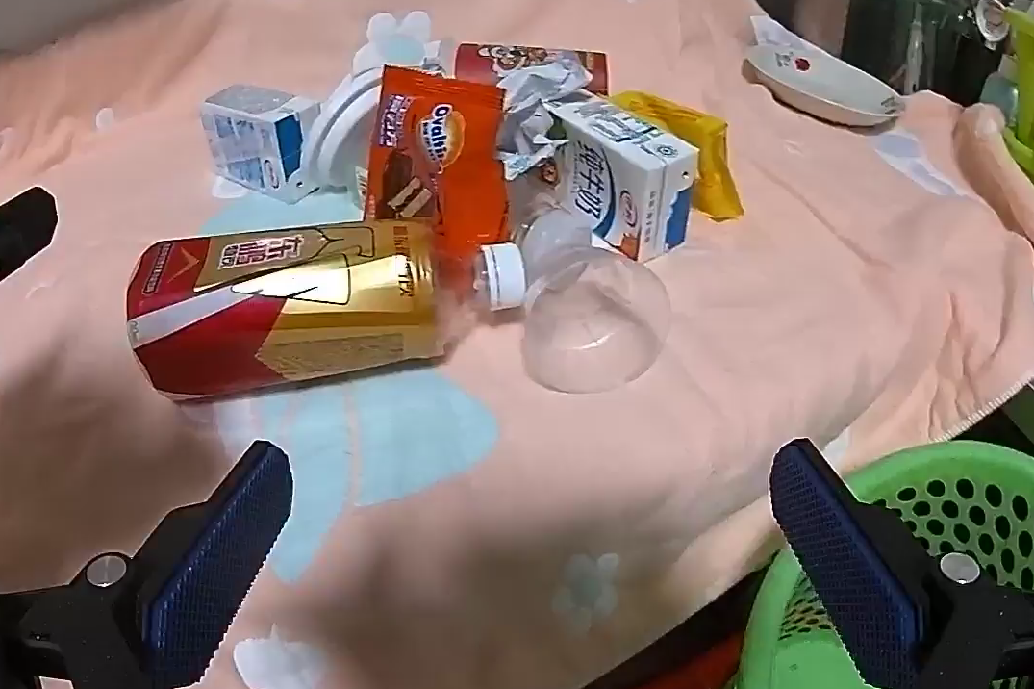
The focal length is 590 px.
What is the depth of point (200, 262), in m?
0.23
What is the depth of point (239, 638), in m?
0.17
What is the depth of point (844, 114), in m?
0.50
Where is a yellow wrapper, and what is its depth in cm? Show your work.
Pixel: (717, 195)
Edges: (655, 95), (741, 204)
Size in pixels = √((741 - 655)² + (204 - 95)²) = 139 px
Real size ≈ 8.7 cm
Distance = focal length · real size / size in pixels = 590 · 8.7 / 139 = 36.9 cm
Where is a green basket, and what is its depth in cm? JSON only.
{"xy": [999, 522], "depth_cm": 25.8}
